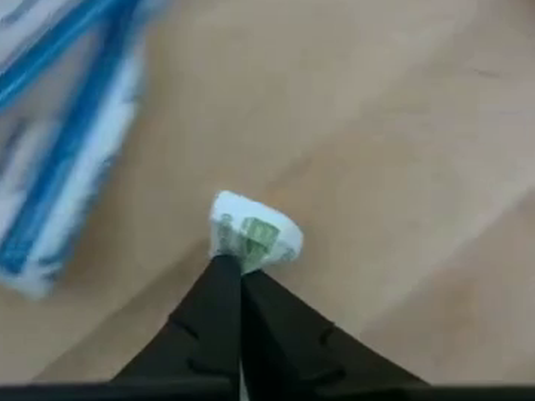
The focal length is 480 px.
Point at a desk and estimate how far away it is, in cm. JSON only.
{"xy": [459, 152], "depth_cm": 11.3}
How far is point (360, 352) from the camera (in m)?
0.067
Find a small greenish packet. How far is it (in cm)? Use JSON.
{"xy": [256, 232], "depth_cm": 10.6}
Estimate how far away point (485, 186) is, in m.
0.117
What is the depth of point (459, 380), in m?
0.131
